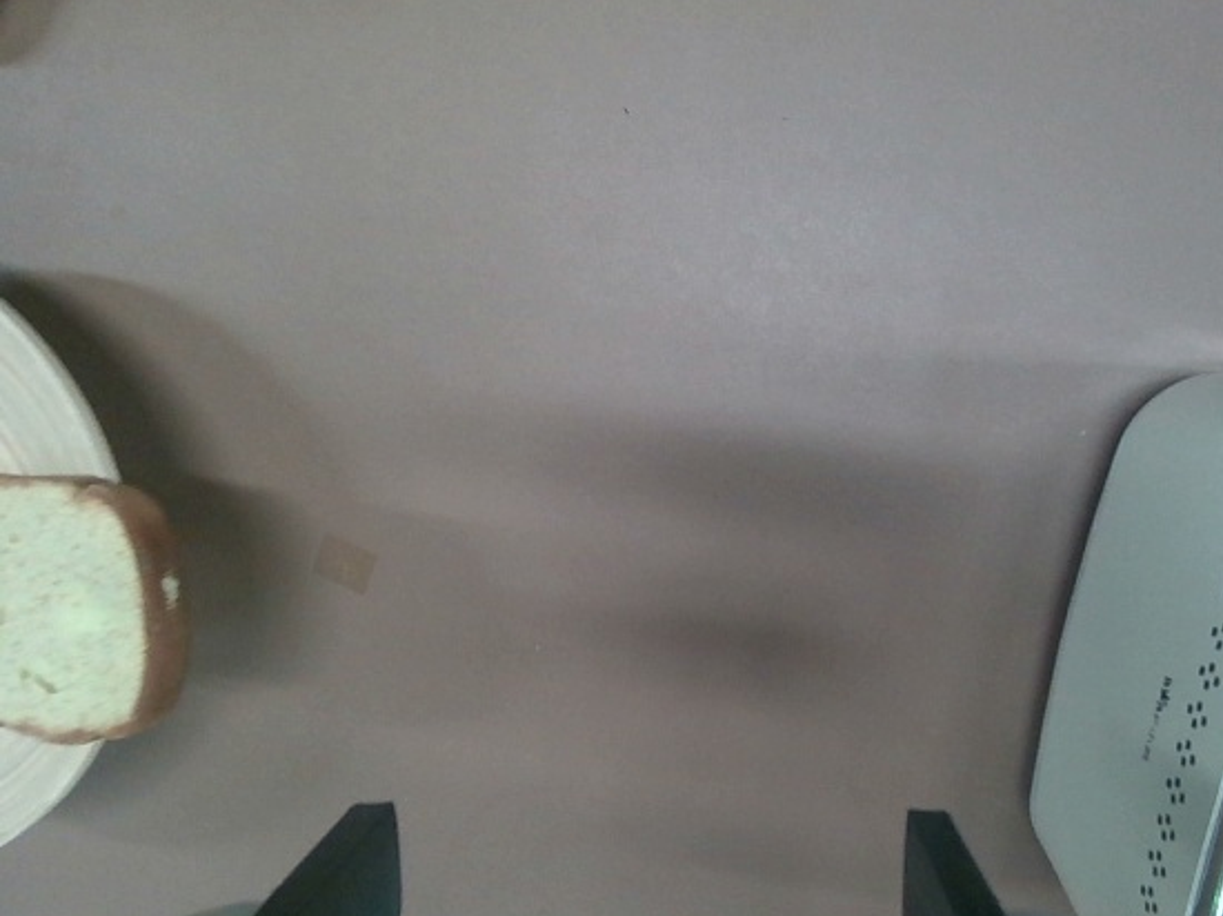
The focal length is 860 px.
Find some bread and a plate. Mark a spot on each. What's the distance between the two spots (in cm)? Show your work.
Bread: pixel (92, 585), depth ≈ 39.5 cm
Plate: pixel (52, 436), depth ≈ 42.6 cm
Offset across the image ≈ 8.4 cm
Depth offset = 42.6 − 39.5 = 3.1 cm
Total distance = √(offset across the image² + depth offset²) = √(8.4² + 3.1²) = 9.0 cm
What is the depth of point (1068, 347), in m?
0.39
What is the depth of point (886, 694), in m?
0.43
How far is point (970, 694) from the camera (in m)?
0.43
